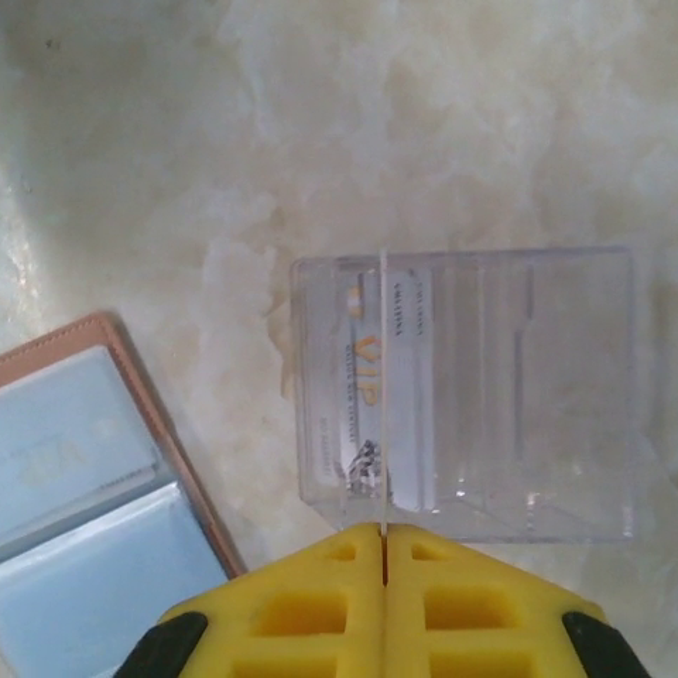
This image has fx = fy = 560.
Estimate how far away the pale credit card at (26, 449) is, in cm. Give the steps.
Actual size: about 5.7 cm
Opposite edges: (0, 391), (57, 518)
Size in the image = sqrt((57 - 0)^2 + (518 - 391)^2) = 139 px
Distance from the camera = focal length * actual size / size in the image = 560 * 5.7 / 139 = 23.0 cm
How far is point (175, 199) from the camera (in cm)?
23.0
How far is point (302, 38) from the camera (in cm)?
22.9
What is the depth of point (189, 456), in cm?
23.9
